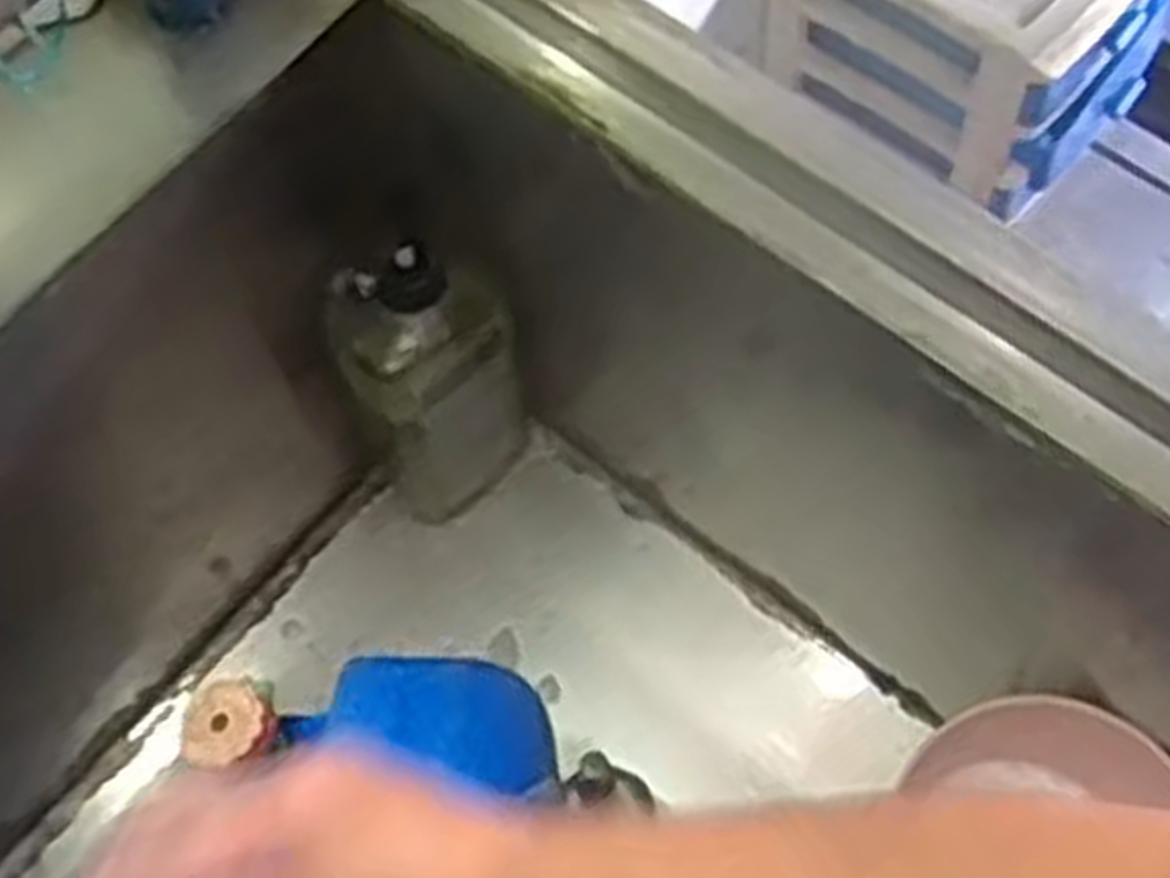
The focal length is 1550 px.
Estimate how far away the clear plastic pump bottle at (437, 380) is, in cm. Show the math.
Endpoints: (347, 266), (465, 511)
True size ≈ 15.2 cm
Size in pixels = √((465 − 347)² + (511 − 266)²) = 272 px
Distance = focal length × true size / size in pixels = 1550 × 15.2 / 272 = 86.6 cm
